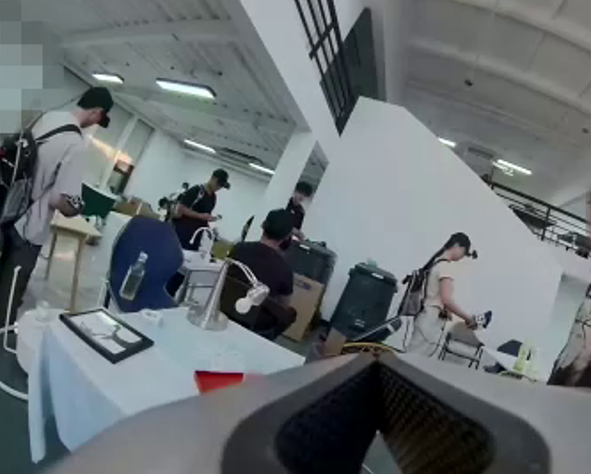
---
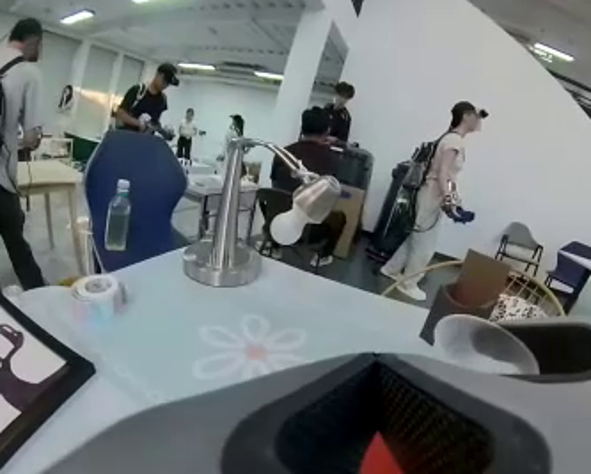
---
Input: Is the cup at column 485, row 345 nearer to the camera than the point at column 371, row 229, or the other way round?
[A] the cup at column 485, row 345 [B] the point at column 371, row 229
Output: A
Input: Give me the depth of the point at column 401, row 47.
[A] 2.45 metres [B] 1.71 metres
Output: A
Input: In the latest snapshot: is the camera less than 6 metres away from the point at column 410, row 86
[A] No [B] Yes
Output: B
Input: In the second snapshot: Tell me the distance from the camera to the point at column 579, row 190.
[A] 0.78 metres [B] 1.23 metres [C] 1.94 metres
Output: C
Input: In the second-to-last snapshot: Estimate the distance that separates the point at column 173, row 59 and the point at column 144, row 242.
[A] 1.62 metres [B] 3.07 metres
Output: B
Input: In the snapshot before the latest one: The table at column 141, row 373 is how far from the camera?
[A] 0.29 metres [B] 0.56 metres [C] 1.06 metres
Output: B
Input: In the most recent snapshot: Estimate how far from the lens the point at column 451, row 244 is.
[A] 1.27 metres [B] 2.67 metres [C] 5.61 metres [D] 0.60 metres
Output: B
